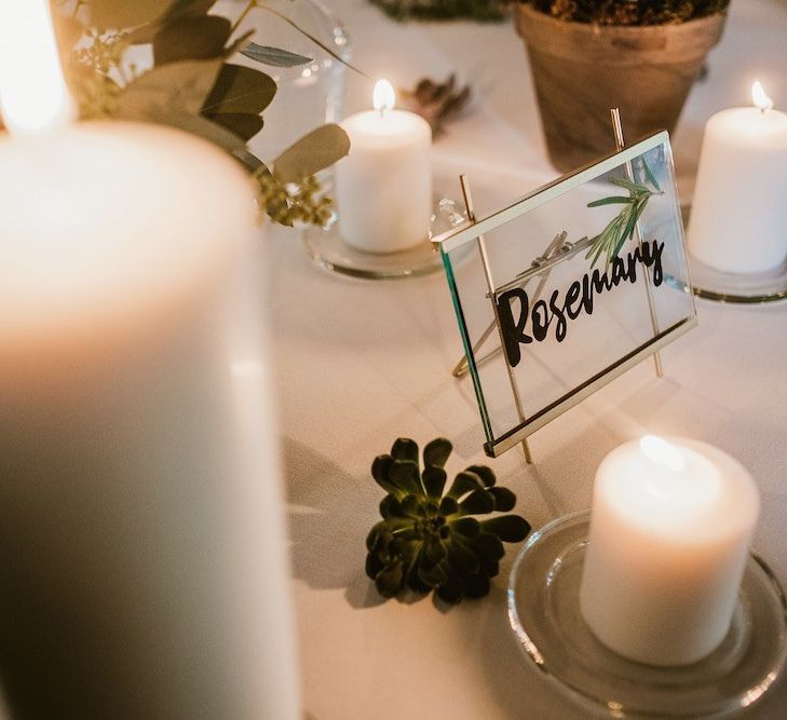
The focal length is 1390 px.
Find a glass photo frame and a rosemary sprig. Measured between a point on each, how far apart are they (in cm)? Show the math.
Glass photo frame: at (569, 287), depth: about 64.5 cm
Rosemary sprig: at (623, 217), depth: about 66.6 cm
Offset across the image: about 4.5 cm
Depth offset = 66.6 - 64.5 = 2.1 cm
Distance = sqrt(offset across the image^2 + depth offset^2) = sqrt(4.5^2 + 2.1^2) = 5.0 cm
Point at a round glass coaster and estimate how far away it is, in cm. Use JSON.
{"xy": [383, 261], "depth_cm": 82.9}
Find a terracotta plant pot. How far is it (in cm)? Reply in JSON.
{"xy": [609, 79], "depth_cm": 86.1}
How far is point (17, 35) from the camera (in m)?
0.372
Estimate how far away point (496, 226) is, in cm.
60.7
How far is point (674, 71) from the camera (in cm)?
85.9
